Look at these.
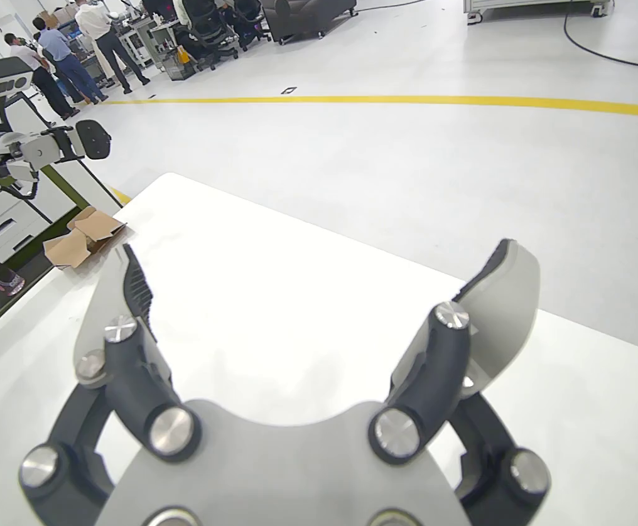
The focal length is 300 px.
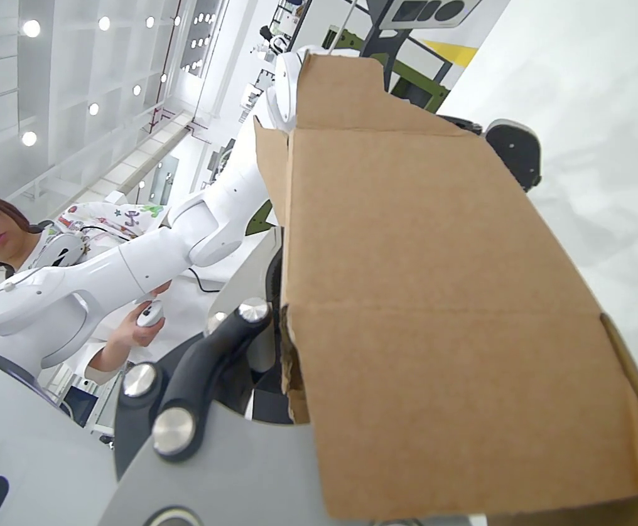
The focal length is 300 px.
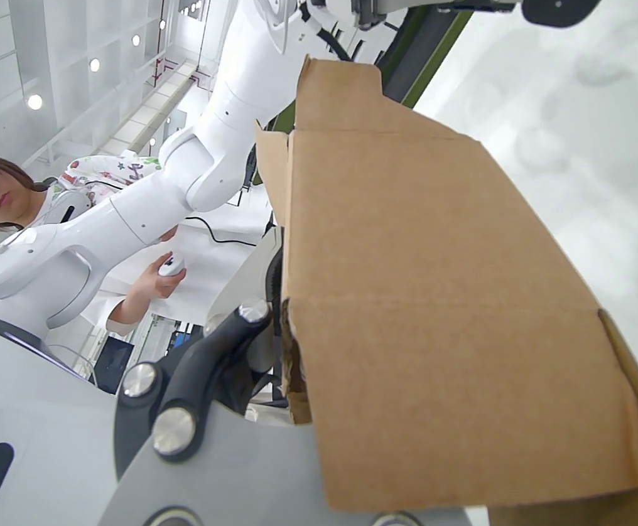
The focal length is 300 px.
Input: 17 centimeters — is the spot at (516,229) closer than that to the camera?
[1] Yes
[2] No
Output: 1
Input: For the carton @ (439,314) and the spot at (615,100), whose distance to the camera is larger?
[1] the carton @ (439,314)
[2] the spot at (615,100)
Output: 2
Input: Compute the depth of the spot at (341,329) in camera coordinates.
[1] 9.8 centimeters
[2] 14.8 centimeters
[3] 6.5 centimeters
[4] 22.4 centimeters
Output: 3
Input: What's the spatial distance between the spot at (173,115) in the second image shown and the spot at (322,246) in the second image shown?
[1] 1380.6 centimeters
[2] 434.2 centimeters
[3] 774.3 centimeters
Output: 3
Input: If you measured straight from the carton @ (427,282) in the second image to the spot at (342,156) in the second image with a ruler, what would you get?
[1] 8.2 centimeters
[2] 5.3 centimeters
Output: 2
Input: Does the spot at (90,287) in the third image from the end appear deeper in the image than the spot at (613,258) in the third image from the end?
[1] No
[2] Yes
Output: 1
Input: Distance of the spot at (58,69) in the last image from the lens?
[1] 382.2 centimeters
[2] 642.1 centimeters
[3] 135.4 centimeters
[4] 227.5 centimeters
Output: 1
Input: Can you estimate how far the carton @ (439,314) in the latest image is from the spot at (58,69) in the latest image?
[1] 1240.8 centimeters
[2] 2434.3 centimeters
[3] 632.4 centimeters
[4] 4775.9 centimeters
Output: 3
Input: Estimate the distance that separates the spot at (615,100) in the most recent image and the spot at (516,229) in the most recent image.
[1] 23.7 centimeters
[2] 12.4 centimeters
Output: 1
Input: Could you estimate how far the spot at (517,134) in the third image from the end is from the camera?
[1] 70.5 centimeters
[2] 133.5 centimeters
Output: 2
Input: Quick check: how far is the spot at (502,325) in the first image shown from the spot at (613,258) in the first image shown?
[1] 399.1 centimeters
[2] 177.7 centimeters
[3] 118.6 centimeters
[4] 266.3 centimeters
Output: 3
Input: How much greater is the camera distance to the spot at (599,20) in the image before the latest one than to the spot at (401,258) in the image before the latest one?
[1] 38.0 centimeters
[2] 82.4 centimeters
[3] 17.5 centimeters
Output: 3
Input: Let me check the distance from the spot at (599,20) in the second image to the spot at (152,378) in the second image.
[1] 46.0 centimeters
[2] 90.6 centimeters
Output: 1
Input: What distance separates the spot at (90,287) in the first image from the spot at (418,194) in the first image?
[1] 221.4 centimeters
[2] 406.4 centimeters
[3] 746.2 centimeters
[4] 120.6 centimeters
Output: 4
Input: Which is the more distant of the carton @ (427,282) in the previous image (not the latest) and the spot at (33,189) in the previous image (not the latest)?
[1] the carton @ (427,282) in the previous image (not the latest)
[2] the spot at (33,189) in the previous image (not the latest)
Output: 2
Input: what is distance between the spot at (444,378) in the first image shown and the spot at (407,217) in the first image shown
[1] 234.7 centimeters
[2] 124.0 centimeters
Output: 2
